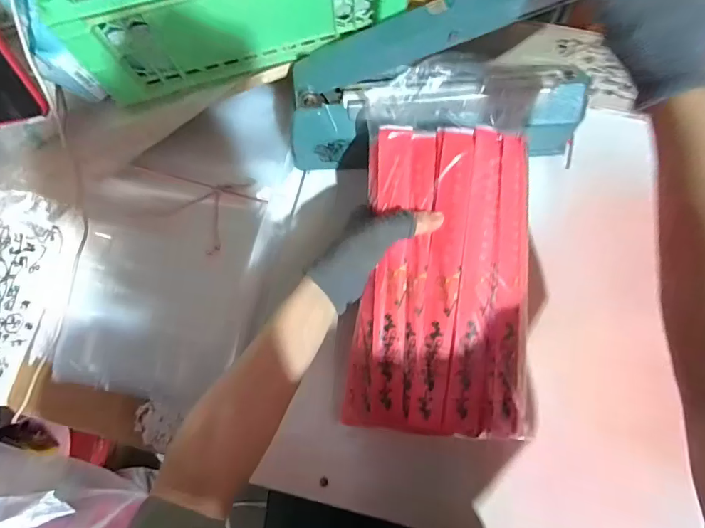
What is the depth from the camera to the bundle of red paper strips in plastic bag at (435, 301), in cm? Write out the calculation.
Opposite edges: (439, 130), (433, 434)
Physical span parallel to the image plane ≈ 27.5 cm
Span in the image = √((439 − 433)² + (434 − 130)²) = 304 px
Focal length ≈ 410 px
Depth = focal length × physical span ÷ span in the image = 410 × 27.5 ÷ 304 = 37.1 cm
